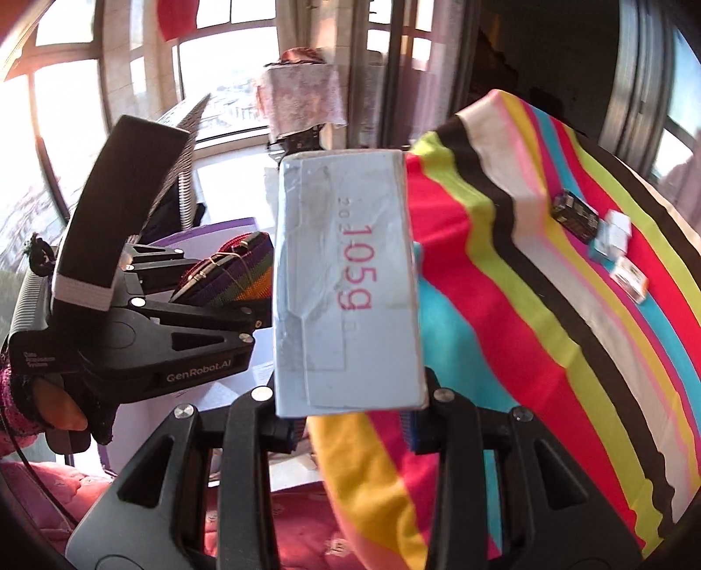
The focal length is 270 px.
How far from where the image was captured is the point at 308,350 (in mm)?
71

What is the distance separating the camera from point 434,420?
2.95 inches

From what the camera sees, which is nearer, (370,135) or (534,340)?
(534,340)

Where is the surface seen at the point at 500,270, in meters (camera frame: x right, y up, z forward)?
(0.165, 0.010, 0.268)

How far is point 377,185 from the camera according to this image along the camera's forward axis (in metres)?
0.080

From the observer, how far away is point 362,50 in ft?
4.276

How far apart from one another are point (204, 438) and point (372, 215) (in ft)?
0.293

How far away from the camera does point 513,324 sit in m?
0.219

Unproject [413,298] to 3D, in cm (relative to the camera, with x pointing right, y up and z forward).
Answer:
(1.7, -0.5, 7.3)

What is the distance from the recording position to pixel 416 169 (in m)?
0.297

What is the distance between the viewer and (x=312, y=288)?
0.245 feet

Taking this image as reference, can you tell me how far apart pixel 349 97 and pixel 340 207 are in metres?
1.965

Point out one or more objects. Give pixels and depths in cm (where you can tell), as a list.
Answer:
- red quilt (285, 526)
- pale blue carton (346, 285): 7.4 cm

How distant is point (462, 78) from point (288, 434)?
120.9 cm

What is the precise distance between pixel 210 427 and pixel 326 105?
1928mm

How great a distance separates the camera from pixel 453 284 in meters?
0.250

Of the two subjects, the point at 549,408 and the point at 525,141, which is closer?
the point at 549,408

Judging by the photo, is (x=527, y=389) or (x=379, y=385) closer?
(x=379, y=385)
